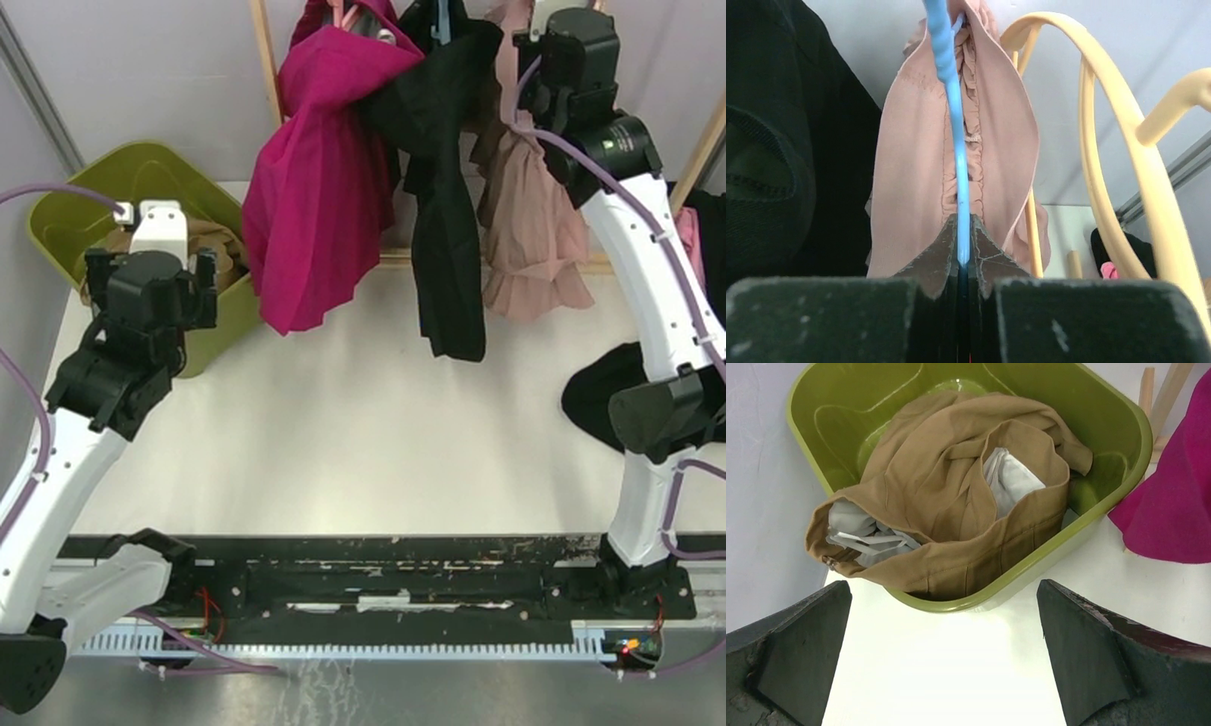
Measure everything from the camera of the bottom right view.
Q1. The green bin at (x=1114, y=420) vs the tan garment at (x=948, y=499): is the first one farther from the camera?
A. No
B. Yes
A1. A

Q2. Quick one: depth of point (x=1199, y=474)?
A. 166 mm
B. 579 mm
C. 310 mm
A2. A

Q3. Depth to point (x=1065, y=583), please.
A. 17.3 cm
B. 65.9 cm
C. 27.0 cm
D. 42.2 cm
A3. D

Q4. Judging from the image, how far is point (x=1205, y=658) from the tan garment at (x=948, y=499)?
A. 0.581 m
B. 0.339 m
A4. B

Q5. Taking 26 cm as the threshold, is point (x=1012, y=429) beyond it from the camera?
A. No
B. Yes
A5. B

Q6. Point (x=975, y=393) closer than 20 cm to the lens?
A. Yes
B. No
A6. B

